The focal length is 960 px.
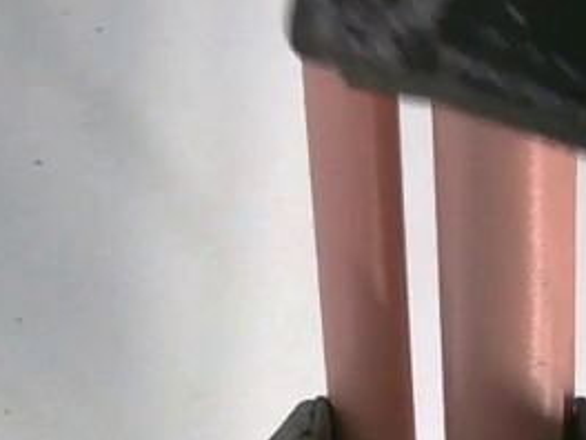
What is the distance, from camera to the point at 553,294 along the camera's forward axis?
0.374ft

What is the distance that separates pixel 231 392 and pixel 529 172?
161mm

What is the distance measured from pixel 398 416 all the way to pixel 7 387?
12.8 cm

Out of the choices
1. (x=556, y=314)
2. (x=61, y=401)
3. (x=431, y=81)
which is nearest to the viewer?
(x=431, y=81)

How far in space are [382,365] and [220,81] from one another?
10.0 cm

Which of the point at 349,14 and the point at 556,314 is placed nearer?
the point at 349,14

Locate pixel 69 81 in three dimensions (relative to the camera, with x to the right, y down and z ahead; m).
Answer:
(-0.043, -0.027, 0.205)

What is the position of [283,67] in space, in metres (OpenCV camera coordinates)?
(-0.001, -0.033, 0.217)

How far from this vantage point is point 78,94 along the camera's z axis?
206 millimetres

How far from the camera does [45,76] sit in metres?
0.202

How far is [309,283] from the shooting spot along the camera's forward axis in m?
0.247

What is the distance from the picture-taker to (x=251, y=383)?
0.257 meters

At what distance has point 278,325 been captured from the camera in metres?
0.251

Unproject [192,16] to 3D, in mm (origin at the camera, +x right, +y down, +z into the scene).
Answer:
(-19, -41, 206)

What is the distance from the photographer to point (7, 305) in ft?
0.734

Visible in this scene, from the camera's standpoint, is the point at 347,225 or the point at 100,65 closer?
the point at 347,225

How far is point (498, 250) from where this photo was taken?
0.368 ft

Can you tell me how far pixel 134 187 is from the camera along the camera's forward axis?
220 mm

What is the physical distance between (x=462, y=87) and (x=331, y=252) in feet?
0.211

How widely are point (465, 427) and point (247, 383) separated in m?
0.141

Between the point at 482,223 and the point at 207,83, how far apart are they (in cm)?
11.2

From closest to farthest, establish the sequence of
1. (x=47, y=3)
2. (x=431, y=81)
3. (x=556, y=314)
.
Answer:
(x=431, y=81) < (x=556, y=314) < (x=47, y=3)

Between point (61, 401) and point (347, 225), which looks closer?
point (347, 225)
